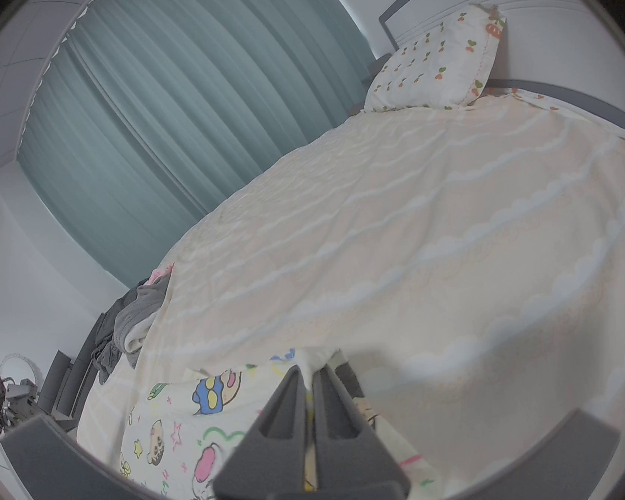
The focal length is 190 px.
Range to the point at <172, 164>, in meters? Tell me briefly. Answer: The camera sees the point at <172, 164> at a depth of 1.20 meters.
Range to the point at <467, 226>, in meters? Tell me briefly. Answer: The camera sees the point at <467, 226> at a depth of 0.14 meters.
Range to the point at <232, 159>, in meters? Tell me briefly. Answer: The camera sees the point at <232, 159> at a depth of 1.27 meters.
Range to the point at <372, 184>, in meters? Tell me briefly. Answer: The camera sees the point at <372, 184> at a depth of 0.28 meters.
